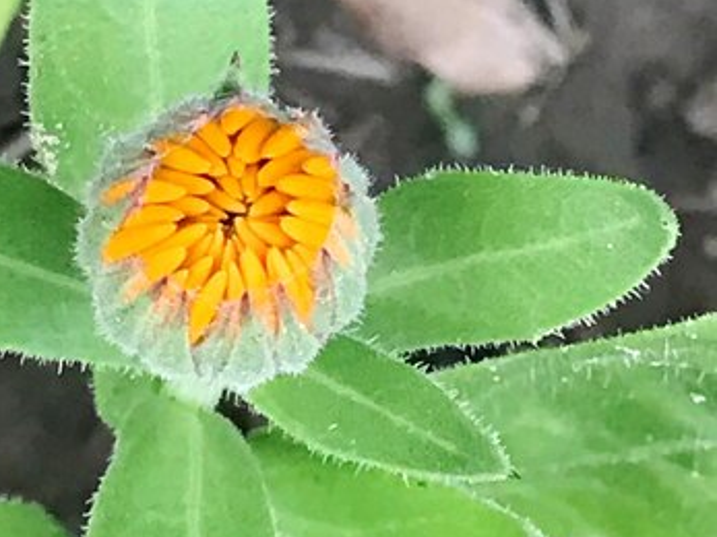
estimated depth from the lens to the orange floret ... 18.2 cm.
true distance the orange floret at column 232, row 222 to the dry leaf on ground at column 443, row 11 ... 13.8 cm.
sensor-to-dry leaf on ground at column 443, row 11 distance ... 31.5 cm.
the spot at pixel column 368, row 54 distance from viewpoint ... 31.5 cm.
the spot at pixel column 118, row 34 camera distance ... 21.6 cm.
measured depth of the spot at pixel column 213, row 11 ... 21.8 cm.
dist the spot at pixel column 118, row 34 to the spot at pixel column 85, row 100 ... 0.6 cm.
